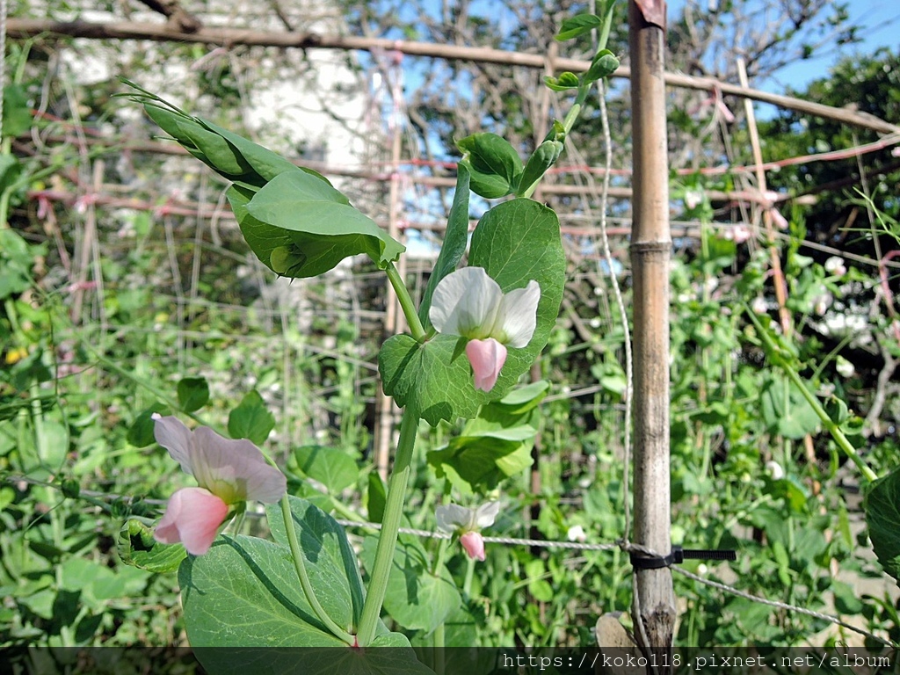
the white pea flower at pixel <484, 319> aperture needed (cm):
2.6
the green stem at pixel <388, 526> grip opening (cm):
0.4
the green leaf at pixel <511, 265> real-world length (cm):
6.8
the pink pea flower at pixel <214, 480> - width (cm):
3.1
